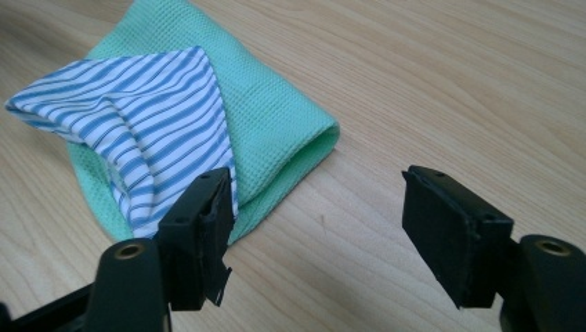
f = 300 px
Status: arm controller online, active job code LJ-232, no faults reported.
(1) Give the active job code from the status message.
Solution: LJ-232
(2) What's the distance to the spot at (x=32, y=87) from the camera position, in cm? Answer in JSON.
Solution: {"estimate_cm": 16.7}
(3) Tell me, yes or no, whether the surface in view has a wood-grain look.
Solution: Yes
(4) Now determine: the spot at (x=192, y=246) or the spot at (x=517, y=53), which is farther from the camera? Answer in JSON.
Solution: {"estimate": "spot at (x=517, y=53)"}
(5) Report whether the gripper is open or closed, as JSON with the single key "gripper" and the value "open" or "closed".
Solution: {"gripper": "open"}
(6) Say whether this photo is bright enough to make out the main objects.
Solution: Yes, bright enough
(7) If I'm looking through this camera, how far away is the striped cloth near (x=138, y=130), in cm? Answer in JSON.
Solution: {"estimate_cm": 16.0}
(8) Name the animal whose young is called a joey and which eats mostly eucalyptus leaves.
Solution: Koala
